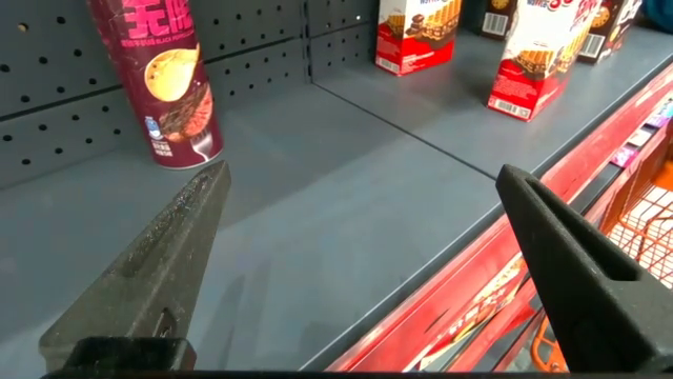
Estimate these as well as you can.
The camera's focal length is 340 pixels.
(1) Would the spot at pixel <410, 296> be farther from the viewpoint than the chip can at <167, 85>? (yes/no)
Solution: No.
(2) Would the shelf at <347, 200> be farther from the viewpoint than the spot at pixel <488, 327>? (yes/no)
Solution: No.
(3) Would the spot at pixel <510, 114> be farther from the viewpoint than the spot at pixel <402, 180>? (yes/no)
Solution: Yes.
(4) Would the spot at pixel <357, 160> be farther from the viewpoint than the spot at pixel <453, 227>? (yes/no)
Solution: Yes.
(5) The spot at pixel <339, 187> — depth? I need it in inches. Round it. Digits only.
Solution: 11
